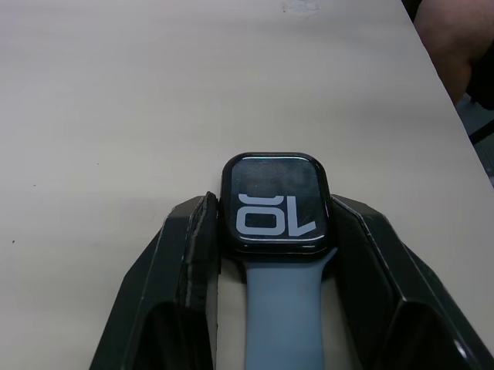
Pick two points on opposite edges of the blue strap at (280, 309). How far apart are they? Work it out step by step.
Physical size ≈ 2.0 cm
Opposite edges: (247, 309), (320, 309)
Size in pixels = 320 − 247 = 73 px
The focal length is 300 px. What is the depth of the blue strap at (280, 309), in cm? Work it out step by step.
Depth = focal length × physical size ÷ size in pixels = 300 × 2.0 ÷ 73 = 8.2 cm
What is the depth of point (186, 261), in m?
0.064
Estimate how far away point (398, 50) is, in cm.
16.3
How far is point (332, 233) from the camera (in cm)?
8.6
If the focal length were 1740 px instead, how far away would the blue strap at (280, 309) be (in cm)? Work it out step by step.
Depth = focal length × physical size ÷ size in pixels = 1740 × 2.0 ÷ 73 = 47.7 cm
